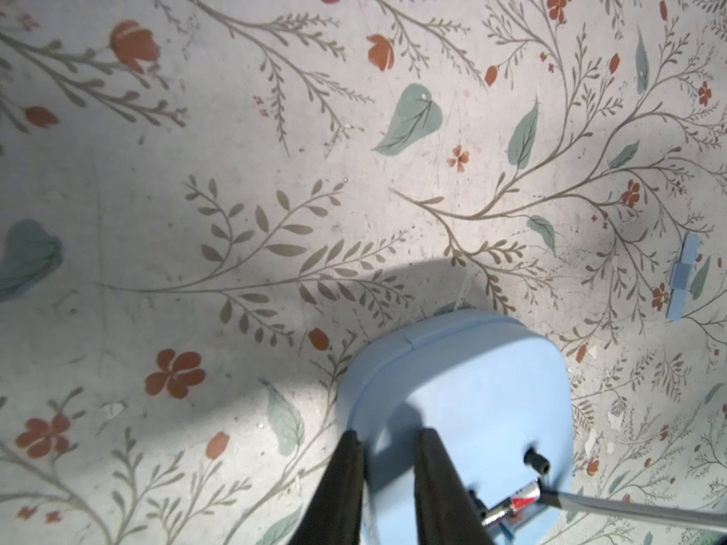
> Between point (646,476) and point (30,81), what's closest to the camera?
Point (30,81).
> camera distance: point (77,349) less than point (510,184)?
Yes.
> Depth to point (336,180), please. Round it.
About 11 cm.
> Please estimate how far point (510,184) lies from point (368,260). Round it.
About 8 cm.
> In this picture, how far from the camera is point (368,260)? Round it.
About 12 cm.
> Measure the straight-line distance from point (153,424) to point (77,349). Round it.
About 3 cm.
> Judging from the image, how far is point (30,81) from point (336,180)? Round it.
About 8 cm.
> Given 5 cm, is point (153,424) nearer the camera than that?
No.
